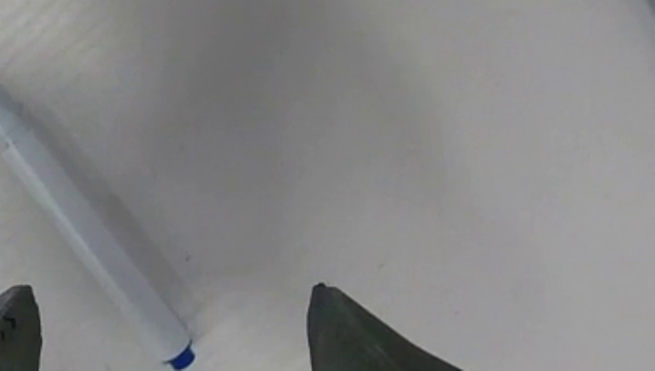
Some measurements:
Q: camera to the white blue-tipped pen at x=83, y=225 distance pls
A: 0.179 m
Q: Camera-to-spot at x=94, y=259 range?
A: 0.182 m
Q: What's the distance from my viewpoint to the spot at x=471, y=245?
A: 0.211 m
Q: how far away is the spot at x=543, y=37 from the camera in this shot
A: 0.203 m
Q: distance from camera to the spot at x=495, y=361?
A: 0.221 m
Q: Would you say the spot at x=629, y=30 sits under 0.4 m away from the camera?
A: yes
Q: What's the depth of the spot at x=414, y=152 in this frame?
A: 0.200 m
